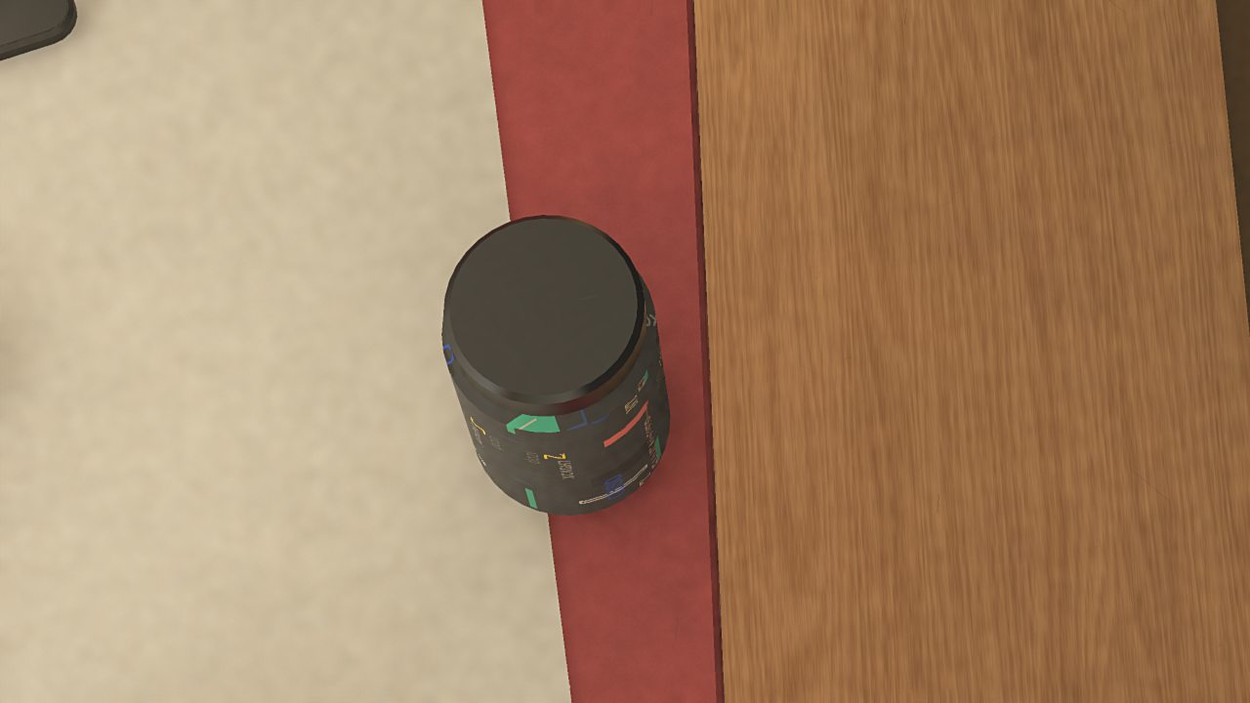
the jar @ [557, 364] depth (from camera) (centimeters): 96
depth of point [561, 465] (centimeters): 100
camera-to-point [116, 700] distance (centimeters): 105
farther from viewpoint point [1011, 53] vs point [250, 215]: point [1011, 53]
